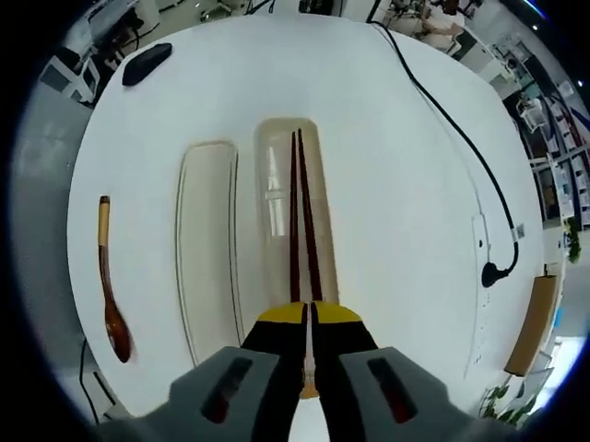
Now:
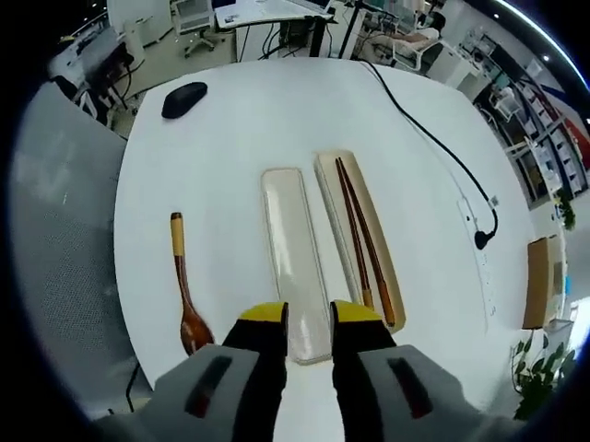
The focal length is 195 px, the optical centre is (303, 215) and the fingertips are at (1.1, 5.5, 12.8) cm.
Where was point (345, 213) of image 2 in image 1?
[288, 202]
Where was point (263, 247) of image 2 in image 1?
[171, 241]
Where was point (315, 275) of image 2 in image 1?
[226, 277]
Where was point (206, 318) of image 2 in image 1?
[123, 315]
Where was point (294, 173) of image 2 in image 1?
[226, 149]
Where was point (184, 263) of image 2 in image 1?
[107, 254]
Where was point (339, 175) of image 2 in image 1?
[292, 153]
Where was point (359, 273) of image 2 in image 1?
[290, 280]
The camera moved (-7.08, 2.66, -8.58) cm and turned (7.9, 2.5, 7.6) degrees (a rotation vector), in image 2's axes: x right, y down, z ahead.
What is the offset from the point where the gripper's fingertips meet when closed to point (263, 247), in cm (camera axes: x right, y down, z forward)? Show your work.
In image 1: (171, 241)
Lens distortion: too large to triangulate
Depth by eye: about 21.5 cm
Right of the camera: about -4.6 cm
Down from the camera: about 3.6 cm
Offset = (right, down, depth) - fingertips = (-4.6, 3.6, 21.5) - (1.1, 5.5, 12.8) = (-5.7, -1.9, 8.7) cm
Between the fingers? no
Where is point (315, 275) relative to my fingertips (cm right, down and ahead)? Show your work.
In image 1: (226, 277)
Lens distortion: too large to triangulate
Depth by eye: about 21.1 cm
Right of the camera: about 1.3 cm
Down from the camera: about 6.8 cm
Offset = (right, down, depth) - fingertips = (1.3, 6.8, 21.1) - (1.1, 5.5, 12.8) = (0.2, 1.3, 8.3) cm
Between the fingers? no
